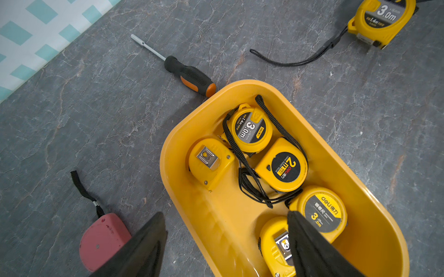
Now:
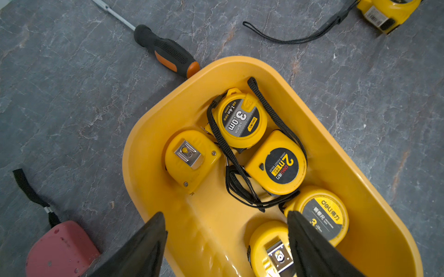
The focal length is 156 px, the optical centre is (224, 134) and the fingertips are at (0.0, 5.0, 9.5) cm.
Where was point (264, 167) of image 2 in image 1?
[271, 168]
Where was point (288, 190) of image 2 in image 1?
[292, 187]
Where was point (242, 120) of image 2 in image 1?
[251, 129]
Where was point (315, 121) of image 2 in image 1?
[311, 130]
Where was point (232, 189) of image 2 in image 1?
[244, 188]
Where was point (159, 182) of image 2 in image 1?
[184, 181]
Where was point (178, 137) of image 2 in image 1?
[199, 144]
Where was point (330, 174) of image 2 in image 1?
[328, 174]
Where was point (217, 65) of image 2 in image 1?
[230, 87]
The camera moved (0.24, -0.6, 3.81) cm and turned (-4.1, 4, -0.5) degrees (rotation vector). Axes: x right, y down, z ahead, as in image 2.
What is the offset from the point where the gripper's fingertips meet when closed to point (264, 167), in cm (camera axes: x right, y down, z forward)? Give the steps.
In image 1: (271, 168)
Lens distortion: small
Without the rotation = (271, 168) rotated by (4.1, -4, 0.5) degrees = (259, 156)
Disparity in y = 156 - 167 = -11 px
Pixels from centre = 156 - 134 = 22 px
Depth = (focal length × move down - pixels from centre × move ahead) / disparity = (156 × (-0.6) - 22 × 3.81) / (-11) = (-93.6 - 83.82) / (-11) = -177.42 / (-11) = 16.1 cm
Right of the camera ≈ 4.2 cm
Down from the camera ≈ 3.2 cm
Offset = (right, down, depth) - fingertips = (4.2, 3.2, 16.1) - (0.0, 5.0, 9.5) = (4.2, -1.8, 6.6) cm
If I closed now, would that point be between the fingertips? no
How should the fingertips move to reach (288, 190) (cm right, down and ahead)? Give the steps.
In image 1: (292, 187)
Lens distortion: small
Without the rotation = (292, 187) rotated by (4.1, -4, 0.5) degrees = (278, 174)
Disparity in y = 174 - 190 = -16 px
Pixels from centre = 174 - 134 = 40 px
Depth = (focal length × move down - pixels from centre × move ahead) / disparity = (156 × (-0.6) - 40 × 3.81) / (-16) = (-93.6 - 152.4) / (-16) = -246 / (-16) = 15.4 cm
Right of the camera ≈ 6.4 cm
Down from the camera ≈ 5.2 cm
Offset = (right, down, depth) - fingertips = (6.4, 5.2, 15.4) - (0.0, 5.0, 9.5) = (6.4, 0.2, 5.9) cm
If I closed now, would that point be between the fingertips? no
